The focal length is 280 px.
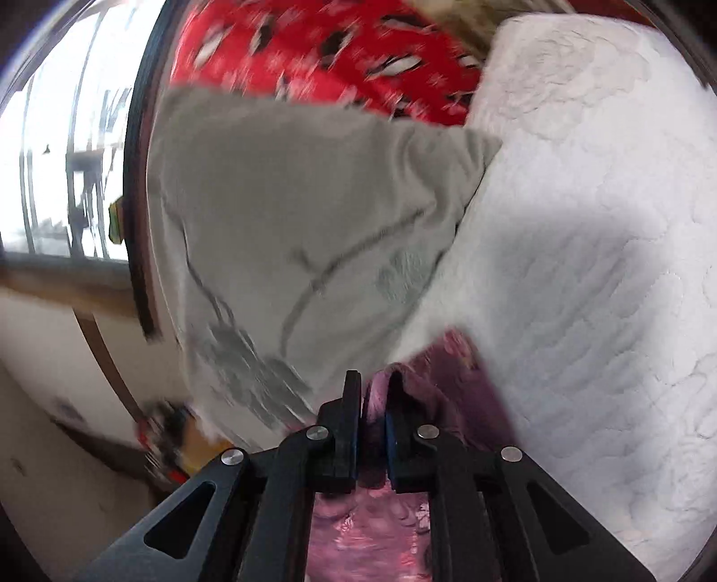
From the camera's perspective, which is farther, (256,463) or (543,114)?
(543,114)

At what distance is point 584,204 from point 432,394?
0.108 m

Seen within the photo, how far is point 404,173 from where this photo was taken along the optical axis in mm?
170

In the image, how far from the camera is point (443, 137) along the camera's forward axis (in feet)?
0.517

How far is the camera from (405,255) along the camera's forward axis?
7.70 inches

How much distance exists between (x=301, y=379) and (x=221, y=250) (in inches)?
5.73

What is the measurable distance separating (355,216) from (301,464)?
165mm

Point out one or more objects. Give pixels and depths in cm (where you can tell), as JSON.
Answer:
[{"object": "white quilted bedspread", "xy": [583, 269], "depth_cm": 8.8}, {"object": "red patterned cloth", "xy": [323, 49]}, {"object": "window", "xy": [67, 170]}]

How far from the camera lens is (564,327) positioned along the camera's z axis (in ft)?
0.309

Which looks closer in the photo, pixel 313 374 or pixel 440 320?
pixel 440 320

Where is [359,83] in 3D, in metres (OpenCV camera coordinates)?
(-0.005, -0.224, 0.212)

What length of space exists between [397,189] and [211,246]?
168 millimetres

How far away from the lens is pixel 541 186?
0.370 ft

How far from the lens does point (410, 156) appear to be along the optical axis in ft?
0.541

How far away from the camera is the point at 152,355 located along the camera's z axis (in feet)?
2.479

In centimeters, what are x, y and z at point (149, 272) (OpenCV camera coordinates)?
(-56.6, -8.7, 56.5)

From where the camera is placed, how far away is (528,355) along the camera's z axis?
0.352 feet

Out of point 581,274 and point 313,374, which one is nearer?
point 581,274
